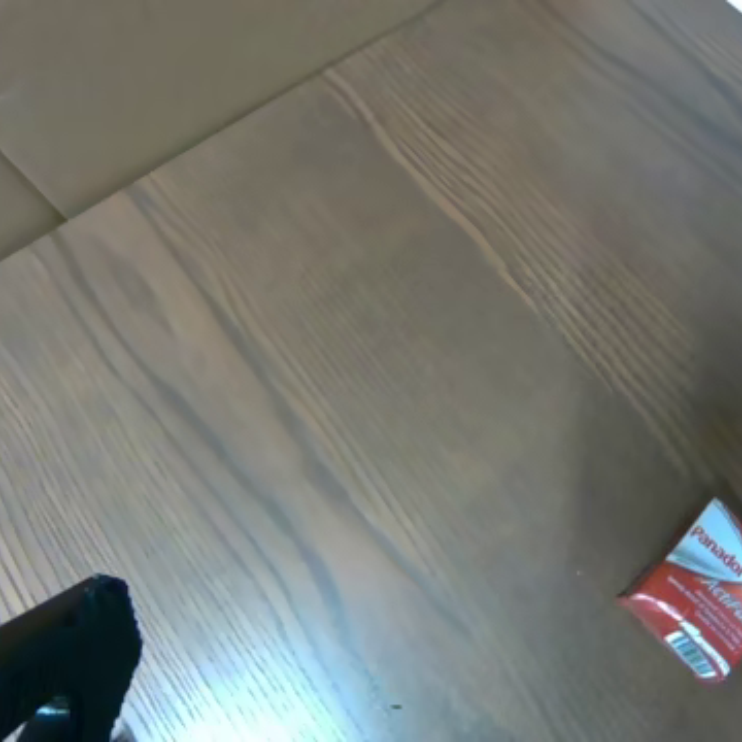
* **left/right shift for the packet near (703,588):** 161 mm to the right.
* **gripper advance to level with the packet near (703,588):** 231 mm.
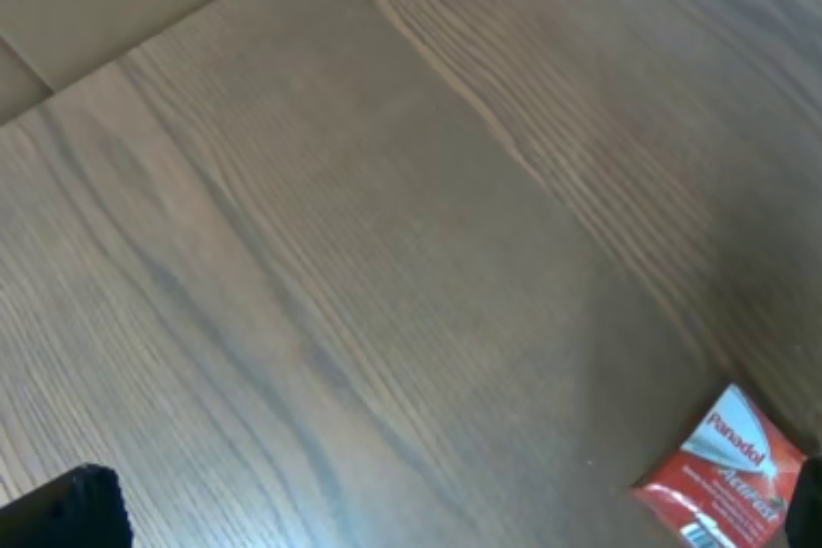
* **left/right shift for the packet near (721,477):** 161 mm to the right.
* **gripper advance to level with the packet near (721,477):** 231 mm.
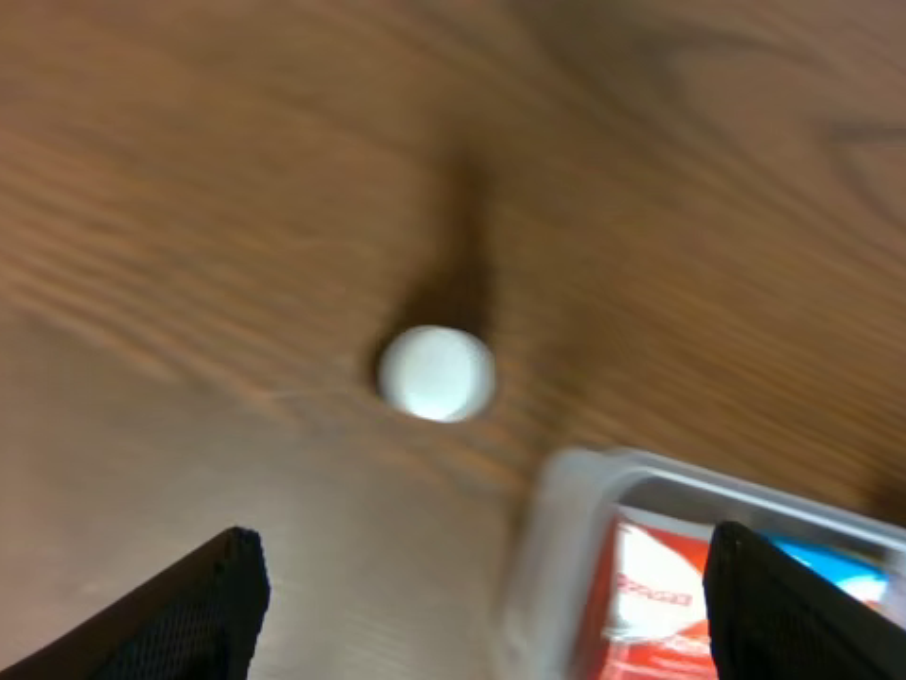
* **left/right shift for the red packet near (655,603):** 83 mm to the right.
* **gripper advance to level with the red packet near (655,603):** 123 mm.
